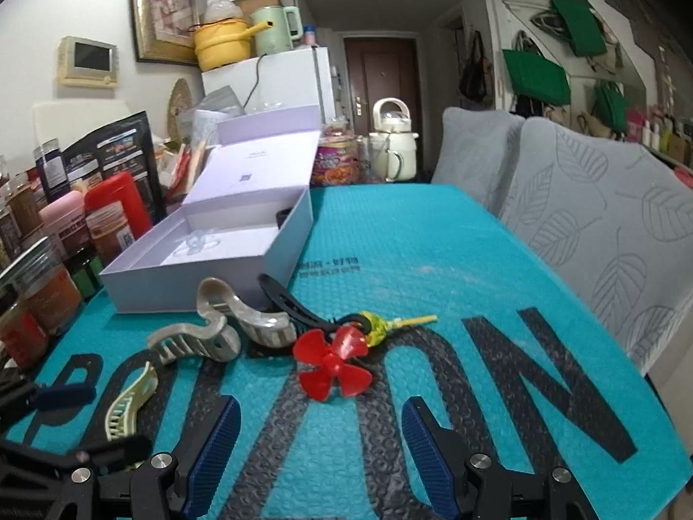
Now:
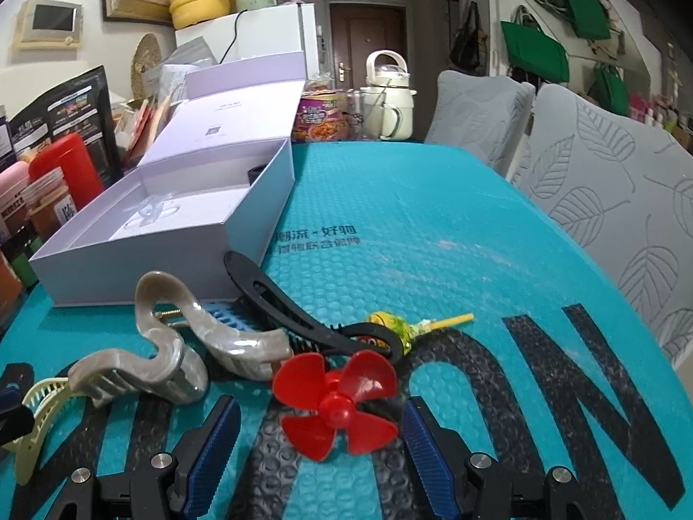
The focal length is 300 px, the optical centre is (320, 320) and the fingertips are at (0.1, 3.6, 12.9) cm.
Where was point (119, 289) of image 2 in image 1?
[171, 302]
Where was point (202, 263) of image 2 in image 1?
[242, 281]
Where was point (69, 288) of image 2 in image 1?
[130, 299]
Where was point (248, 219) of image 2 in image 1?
[278, 253]
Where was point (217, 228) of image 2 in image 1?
[253, 259]
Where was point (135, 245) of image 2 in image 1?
[185, 269]
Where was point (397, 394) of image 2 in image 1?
[375, 364]
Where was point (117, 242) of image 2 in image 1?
[169, 266]
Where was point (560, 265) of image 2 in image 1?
[523, 279]
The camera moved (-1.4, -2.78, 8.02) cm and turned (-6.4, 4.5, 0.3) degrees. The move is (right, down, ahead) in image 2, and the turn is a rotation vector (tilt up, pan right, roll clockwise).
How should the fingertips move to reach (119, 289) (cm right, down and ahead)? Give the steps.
Same point in image 1: (171, 302)
Lens distortion: too large to triangulate
Estimated depth ≈ 19.1 cm
Right of the camera ≈ -15.4 cm
Down from the camera ≈ -2.3 cm
Offset = (right, down, depth) - fingertips = (-15.4, -2.3, 19.1) - (0.1, 3.6, 12.9) = (-15.5, -5.9, 6.2) cm
Would the fingertips close on that exact spot? no
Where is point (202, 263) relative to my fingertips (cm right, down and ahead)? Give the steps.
Same point in image 1: (242, 281)
Lens distortion: too large to triangulate
Estimated depth ≈ 17.1 cm
Right of the camera ≈ -7.2 cm
Down from the camera ≈ -3.5 cm
Offset = (right, down, depth) - fingertips = (-7.2, -3.5, 17.1) - (0.1, 3.6, 12.9) = (-7.3, -7.1, 4.2) cm
Would the fingertips close on that exact spot? no
